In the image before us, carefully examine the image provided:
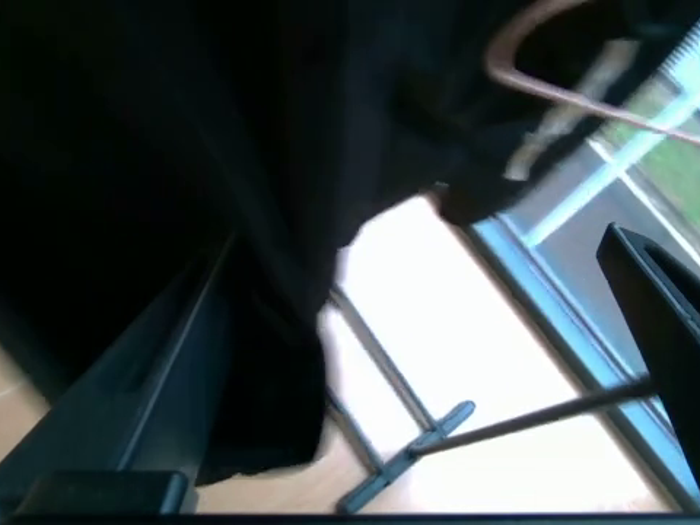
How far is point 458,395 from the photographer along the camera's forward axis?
1.13 meters

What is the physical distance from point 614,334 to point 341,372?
0.71 metres

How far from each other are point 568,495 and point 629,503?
0.577ft

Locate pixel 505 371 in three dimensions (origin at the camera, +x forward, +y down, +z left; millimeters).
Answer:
(1175, 275, -394)

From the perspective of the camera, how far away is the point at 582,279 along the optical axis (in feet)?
4.02

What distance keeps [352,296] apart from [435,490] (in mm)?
484

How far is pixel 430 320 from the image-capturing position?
1.19 meters

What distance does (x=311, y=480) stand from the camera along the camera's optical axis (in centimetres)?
101.6

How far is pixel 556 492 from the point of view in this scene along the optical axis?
1.09 m

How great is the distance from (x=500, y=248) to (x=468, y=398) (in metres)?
0.42

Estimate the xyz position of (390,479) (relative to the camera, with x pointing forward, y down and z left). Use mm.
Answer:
(1035, 475, -89)

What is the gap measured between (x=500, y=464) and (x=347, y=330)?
480 millimetres

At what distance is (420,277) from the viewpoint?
4.050ft

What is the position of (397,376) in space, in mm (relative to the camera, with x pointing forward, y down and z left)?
(1124, 271, -114)

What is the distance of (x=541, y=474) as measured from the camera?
1096 millimetres

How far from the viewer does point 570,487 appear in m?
1.09

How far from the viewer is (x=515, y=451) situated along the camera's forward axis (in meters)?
1.11

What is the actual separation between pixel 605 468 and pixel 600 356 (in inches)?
11.02
